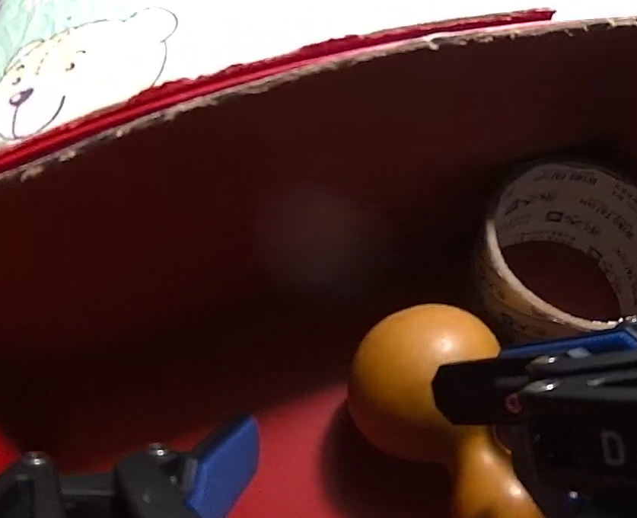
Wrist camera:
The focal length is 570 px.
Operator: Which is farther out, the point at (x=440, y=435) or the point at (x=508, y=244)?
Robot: the point at (x=508, y=244)
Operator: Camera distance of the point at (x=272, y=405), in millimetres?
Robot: 236mm
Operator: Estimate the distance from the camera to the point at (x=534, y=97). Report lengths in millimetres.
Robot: 192mm
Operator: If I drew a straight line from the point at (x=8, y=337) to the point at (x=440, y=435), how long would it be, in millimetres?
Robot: 170mm
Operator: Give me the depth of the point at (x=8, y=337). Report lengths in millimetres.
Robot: 200mm
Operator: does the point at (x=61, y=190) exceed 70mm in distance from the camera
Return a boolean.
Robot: true
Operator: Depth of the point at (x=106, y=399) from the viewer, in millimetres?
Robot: 242mm
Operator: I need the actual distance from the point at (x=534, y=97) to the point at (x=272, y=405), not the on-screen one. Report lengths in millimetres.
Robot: 163mm
